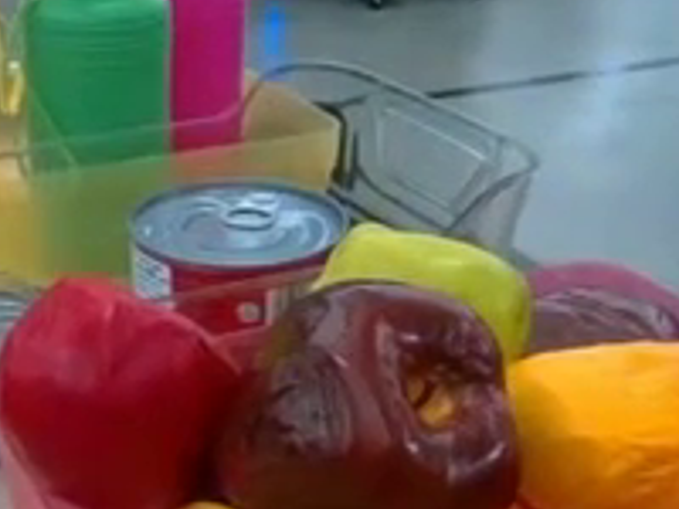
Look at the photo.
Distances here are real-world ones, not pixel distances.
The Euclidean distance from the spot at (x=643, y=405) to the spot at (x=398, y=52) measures 4.11 m.
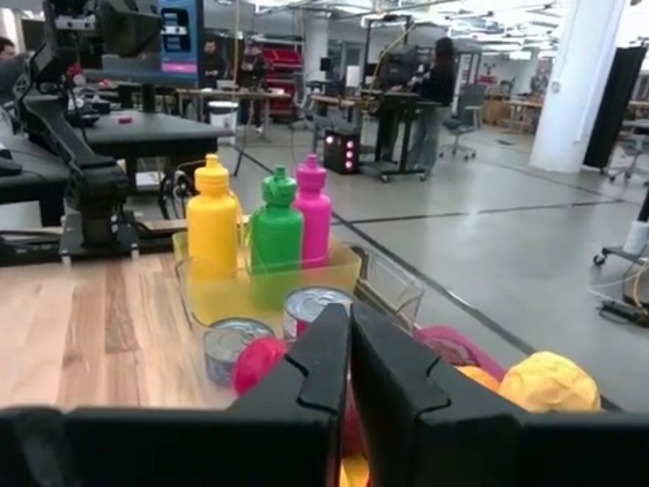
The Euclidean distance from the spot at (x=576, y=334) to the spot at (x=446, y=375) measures 2.64 m.
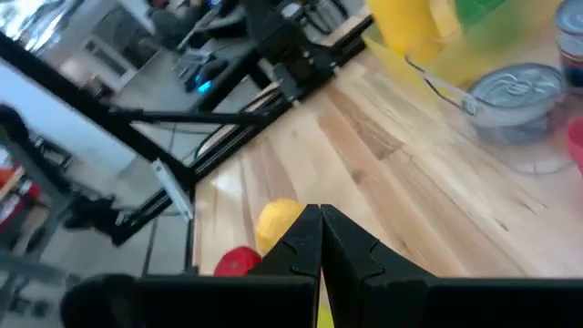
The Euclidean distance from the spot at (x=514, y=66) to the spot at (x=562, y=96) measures 0.06 m.
